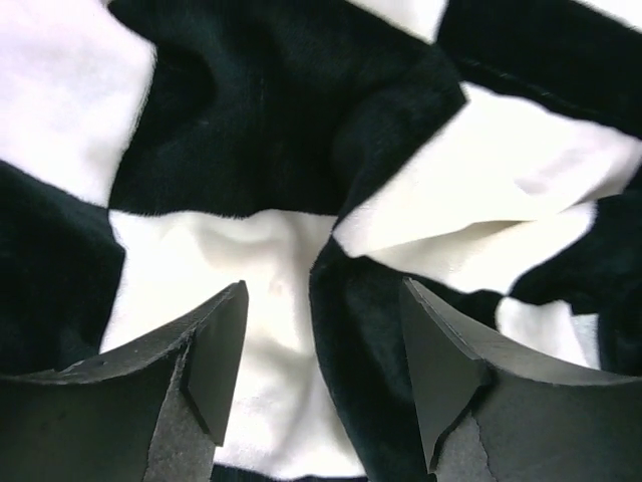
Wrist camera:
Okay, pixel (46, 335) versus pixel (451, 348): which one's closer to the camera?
Pixel (451, 348)
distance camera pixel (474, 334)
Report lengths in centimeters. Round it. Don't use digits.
Nine centimetres
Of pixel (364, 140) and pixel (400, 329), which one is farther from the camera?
Pixel (400, 329)
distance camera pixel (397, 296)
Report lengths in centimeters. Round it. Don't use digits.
Twenty centimetres
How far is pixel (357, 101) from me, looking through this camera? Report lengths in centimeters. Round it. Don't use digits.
Seventeen centimetres
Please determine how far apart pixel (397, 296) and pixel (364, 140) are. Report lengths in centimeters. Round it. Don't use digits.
Eight centimetres
